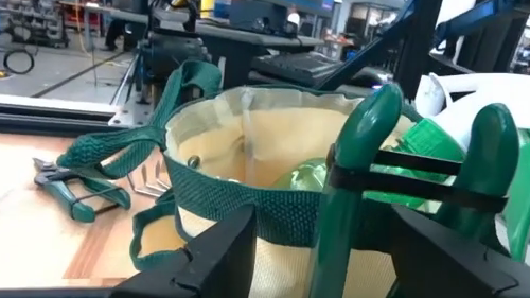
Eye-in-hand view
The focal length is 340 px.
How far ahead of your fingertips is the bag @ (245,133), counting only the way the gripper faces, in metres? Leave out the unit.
0.112

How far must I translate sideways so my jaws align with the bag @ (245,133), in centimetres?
4.0 left

